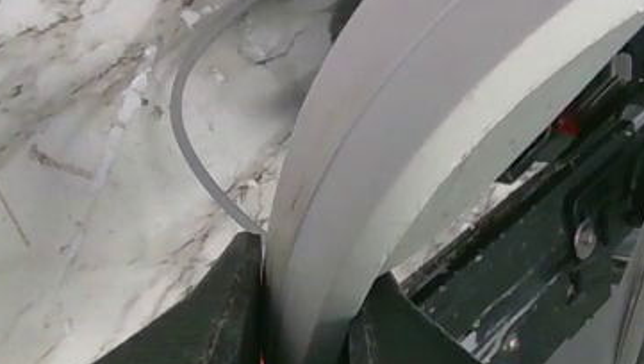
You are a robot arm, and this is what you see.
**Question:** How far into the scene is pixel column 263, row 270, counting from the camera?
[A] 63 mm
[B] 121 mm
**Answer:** B

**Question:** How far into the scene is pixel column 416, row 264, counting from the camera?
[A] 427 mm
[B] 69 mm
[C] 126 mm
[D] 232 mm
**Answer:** A

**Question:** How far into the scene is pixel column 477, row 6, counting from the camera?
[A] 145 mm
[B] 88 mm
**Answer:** B

